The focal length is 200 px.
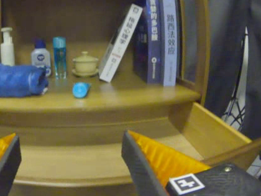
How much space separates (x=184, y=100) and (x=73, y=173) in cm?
28.2

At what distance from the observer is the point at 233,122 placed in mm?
1341

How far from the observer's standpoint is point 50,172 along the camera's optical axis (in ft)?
1.096

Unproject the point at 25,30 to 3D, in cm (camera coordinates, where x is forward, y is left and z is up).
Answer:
(59.2, 35.5, 26.0)

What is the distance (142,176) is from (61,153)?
33.1 cm

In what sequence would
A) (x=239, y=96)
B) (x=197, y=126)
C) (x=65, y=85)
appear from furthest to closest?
(x=239, y=96) > (x=65, y=85) > (x=197, y=126)

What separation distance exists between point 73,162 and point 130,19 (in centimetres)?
42.9

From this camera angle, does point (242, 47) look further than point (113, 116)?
Yes

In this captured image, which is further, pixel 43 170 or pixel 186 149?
pixel 186 149

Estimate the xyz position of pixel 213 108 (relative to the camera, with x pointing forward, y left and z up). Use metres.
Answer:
(1.102, -0.484, -0.089)

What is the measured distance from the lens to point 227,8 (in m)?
0.860

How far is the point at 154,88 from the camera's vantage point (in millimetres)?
515

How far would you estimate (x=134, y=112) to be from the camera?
1.801 feet

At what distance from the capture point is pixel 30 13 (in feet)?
1.887

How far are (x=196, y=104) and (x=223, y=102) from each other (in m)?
0.786

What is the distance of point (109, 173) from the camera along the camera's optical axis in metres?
0.355

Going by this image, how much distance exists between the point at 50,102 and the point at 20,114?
0.474 ft

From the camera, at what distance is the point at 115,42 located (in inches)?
21.60

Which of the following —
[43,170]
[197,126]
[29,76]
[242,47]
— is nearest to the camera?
[43,170]

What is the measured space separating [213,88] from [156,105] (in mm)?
709

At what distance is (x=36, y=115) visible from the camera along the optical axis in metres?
0.481

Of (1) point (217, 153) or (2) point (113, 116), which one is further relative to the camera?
(2) point (113, 116)

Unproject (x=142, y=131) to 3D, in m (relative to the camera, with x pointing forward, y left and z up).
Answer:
(0.511, -0.034, -0.097)
